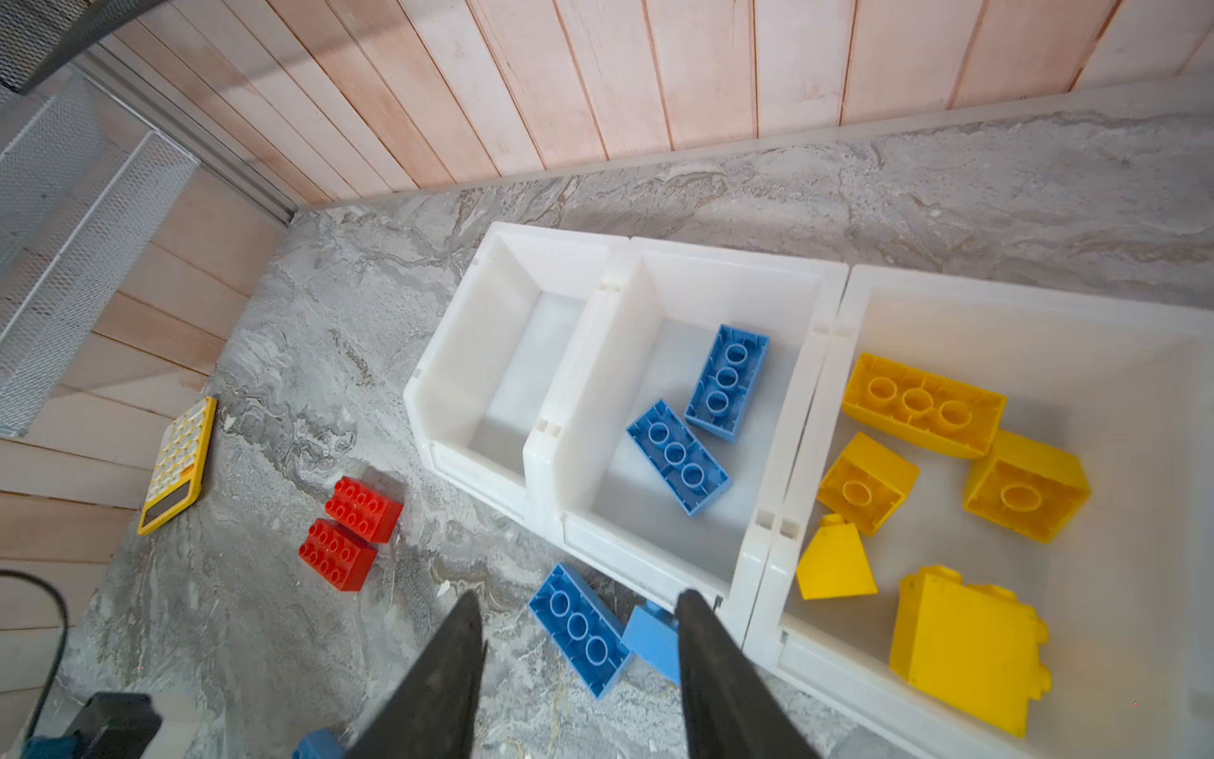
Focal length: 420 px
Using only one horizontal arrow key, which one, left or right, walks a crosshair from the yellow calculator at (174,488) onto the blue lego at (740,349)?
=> right
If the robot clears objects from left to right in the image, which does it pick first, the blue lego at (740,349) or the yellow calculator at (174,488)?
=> the yellow calculator
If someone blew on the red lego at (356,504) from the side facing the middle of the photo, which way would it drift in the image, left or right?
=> left
